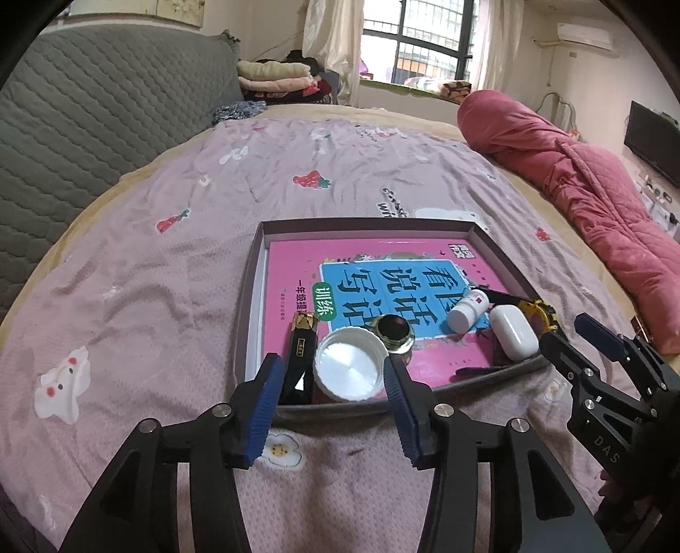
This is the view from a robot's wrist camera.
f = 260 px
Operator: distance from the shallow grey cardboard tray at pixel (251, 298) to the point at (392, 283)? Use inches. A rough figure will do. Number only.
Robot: 6
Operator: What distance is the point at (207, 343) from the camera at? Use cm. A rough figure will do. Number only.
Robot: 21
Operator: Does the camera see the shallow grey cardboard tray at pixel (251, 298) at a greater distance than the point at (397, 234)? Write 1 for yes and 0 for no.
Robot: 0
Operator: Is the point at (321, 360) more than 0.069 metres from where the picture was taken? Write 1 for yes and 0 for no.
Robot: 1
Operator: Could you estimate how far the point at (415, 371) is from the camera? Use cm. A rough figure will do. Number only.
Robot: 20
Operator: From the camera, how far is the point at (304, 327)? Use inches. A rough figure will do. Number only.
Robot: 8
